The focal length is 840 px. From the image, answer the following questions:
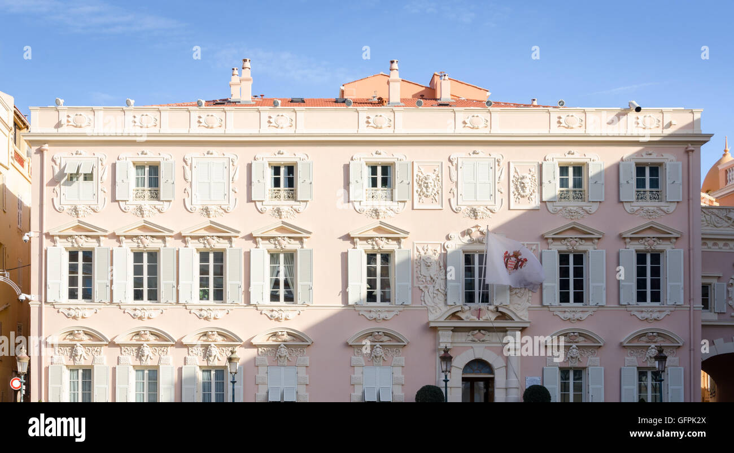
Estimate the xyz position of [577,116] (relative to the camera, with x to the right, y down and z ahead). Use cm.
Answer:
(713, -373, 2848)

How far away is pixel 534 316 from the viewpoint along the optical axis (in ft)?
91.1

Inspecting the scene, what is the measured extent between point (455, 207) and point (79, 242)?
41.3ft

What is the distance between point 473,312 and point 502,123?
6429 millimetres

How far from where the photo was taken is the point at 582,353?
27.7 meters

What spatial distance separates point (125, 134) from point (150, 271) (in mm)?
4688

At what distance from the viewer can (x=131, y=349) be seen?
27703 millimetres

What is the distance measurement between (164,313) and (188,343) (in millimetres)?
1299

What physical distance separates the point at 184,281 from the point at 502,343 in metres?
10.7

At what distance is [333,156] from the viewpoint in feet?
93.3

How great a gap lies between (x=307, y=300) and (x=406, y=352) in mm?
3665

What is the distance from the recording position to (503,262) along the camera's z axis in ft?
88.9

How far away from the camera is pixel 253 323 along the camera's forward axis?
2775cm

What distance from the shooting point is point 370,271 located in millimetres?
28141

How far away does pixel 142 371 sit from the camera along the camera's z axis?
27.8 metres

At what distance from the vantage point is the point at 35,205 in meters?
28.3

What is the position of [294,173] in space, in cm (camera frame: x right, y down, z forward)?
(-246, -181, 2850)

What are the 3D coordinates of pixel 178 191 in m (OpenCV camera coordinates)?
(-6.34, -1.18, 28.27)
